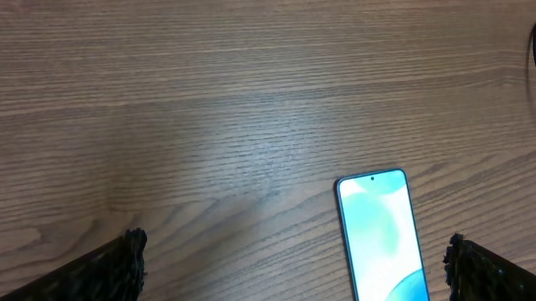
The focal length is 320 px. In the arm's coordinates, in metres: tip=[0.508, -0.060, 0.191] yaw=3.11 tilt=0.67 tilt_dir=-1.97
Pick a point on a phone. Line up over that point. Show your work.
Phone: pixel (384, 259)
Spot straight below the gripper: (235, 211)
Gap right in the image ≈ 0.141 m
Gap up in the image ≈ -0.045 m
Image right, in the arm's axes = (cos(yaw), sin(yaw)) = (cos(3.11), sin(3.11)) = (-1.000, 0.032)
Image up, in the arm's axes = (-sin(yaw), cos(yaw)) = (-0.032, -1.000)
Move = gap right × image right + gap up × image up = 0.141 × (-1.000, 0.032) + (-0.045) × (-0.032, -1.000) = (-0.140, 0.050) m
Target = tip + move = (0.508, -0.060) + (-0.140, 0.050) = (0.368, -0.010) m
Distance to move = √((-0.140)² + 0.050²) = 0.149 m
Lined up already (within 0.02 m)? 0.149 ≥ 0.02, so no
